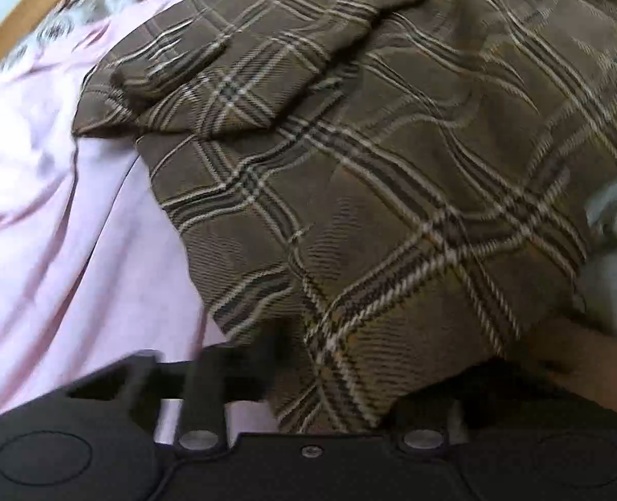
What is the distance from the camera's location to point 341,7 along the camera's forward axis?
0.237 m

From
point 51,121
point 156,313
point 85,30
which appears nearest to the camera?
point 156,313

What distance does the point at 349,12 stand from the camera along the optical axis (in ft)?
0.752

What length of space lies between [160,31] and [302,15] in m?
0.145

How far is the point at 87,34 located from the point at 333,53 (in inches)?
15.79

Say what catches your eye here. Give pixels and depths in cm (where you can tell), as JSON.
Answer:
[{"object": "plaid jacket", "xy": [359, 171]}, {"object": "pink sheet", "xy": [26, 218], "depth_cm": 23.8}]

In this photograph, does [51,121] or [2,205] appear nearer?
[2,205]

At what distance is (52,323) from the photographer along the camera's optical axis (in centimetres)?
18.6

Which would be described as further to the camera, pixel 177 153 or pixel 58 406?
pixel 177 153

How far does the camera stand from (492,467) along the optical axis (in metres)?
0.050

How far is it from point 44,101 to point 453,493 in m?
0.447

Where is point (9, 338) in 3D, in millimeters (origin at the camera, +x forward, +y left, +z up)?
(176, 180, -54)

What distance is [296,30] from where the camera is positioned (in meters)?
0.243

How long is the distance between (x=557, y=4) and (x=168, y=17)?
1.098 feet

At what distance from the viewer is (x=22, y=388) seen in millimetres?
161

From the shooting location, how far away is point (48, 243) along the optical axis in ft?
0.743

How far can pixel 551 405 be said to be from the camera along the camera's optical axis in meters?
0.063

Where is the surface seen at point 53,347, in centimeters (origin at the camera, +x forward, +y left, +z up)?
(17.7, 14.3, -5.5)
